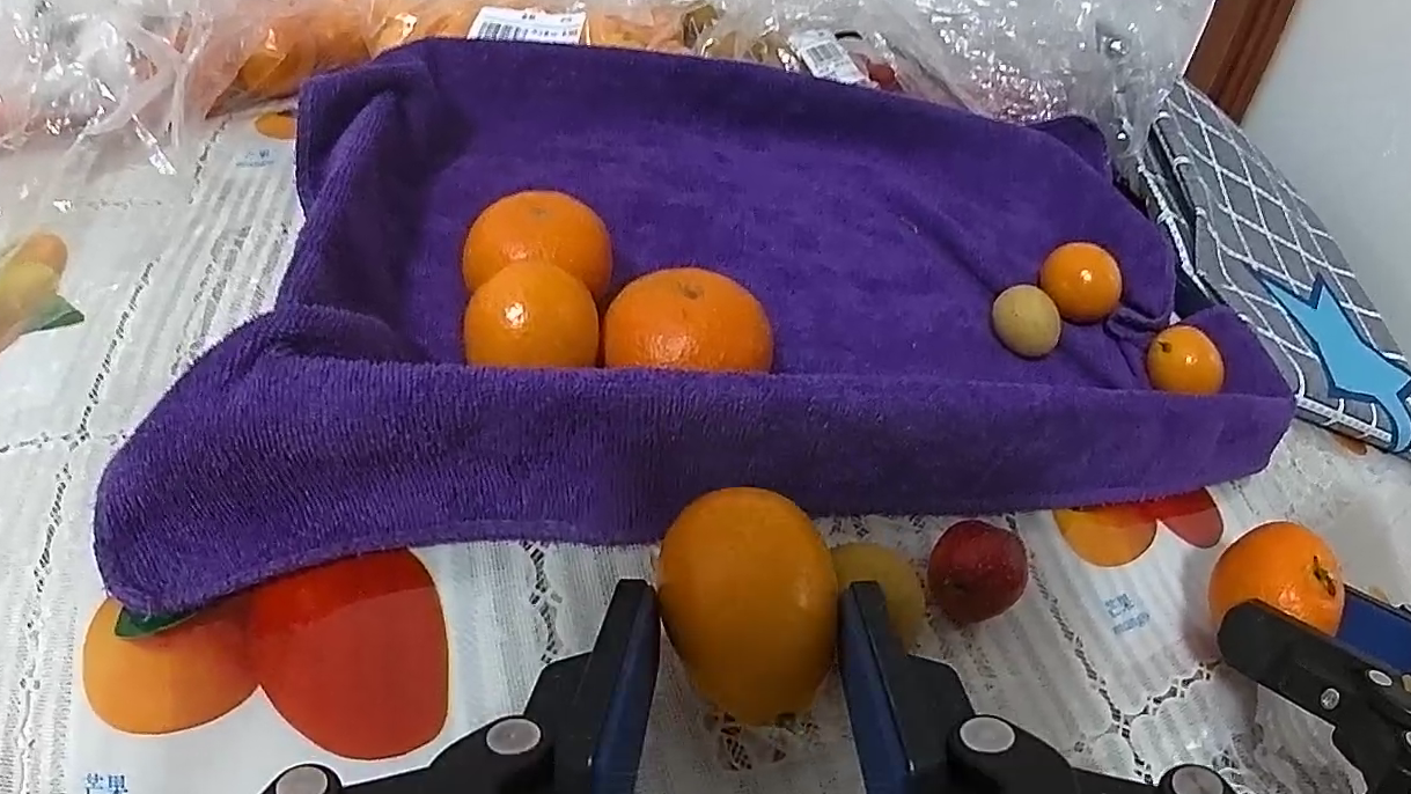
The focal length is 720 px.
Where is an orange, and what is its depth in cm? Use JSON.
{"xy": [742, 565], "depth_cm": 11.2}
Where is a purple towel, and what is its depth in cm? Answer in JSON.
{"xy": [337, 428], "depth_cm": 11.7}
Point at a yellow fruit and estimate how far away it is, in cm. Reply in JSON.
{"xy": [858, 559], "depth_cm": 14.0}
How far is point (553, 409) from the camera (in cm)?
13.2
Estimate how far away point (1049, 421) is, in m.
0.171
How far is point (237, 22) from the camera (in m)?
0.218
